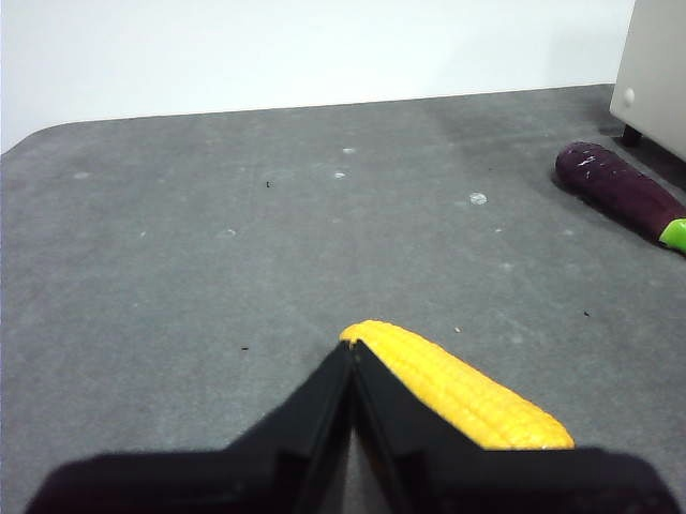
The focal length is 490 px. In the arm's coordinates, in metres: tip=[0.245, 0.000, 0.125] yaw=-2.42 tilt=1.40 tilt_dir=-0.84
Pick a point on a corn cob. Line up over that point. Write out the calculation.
Corn cob: at (461, 389)
Where the gripper would land: below the image
Error right in the image: about 0.045 m
Error up in the image: about 0.065 m
Image right, in the arm's axes = (cos(yaw), sin(yaw)) = (cos(-2.42), sin(-2.42)) = (-0.751, -0.661)
Image up, in the arm's axes = (-sin(yaw), cos(yaw)) = (0.661, -0.751)
Move = error right * image right + error up * image up = 0.045 * (-0.751, -0.661) + 0.065 * (0.661, -0.751) = (0.009, -0.079) m
New position = tip + move = (0.245, 0.000) + (0.009, -0.079) = (0.254, -0.079) m
Length of the move = sqrt(0.009^2 + (-0.079)^2) = 0.080 m
Lined up to begin with (within 0.02 m)? 0.080 >= 0.02, so no
